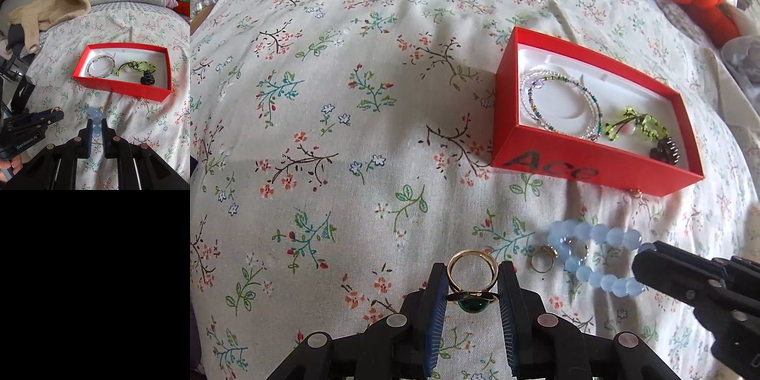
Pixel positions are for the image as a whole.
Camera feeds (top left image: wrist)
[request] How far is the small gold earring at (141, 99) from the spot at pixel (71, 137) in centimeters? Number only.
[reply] 17
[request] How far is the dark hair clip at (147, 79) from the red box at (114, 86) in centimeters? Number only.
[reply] 6
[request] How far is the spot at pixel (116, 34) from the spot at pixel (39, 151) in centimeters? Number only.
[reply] 47
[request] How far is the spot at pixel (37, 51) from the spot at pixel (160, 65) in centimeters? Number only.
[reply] 91
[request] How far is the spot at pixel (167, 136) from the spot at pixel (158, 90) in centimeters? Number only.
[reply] 9
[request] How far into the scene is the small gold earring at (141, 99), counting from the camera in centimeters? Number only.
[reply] 16
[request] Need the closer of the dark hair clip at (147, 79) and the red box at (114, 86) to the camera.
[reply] dark hair clip
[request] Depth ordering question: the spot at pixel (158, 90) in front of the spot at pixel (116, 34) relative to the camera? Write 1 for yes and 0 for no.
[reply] 1
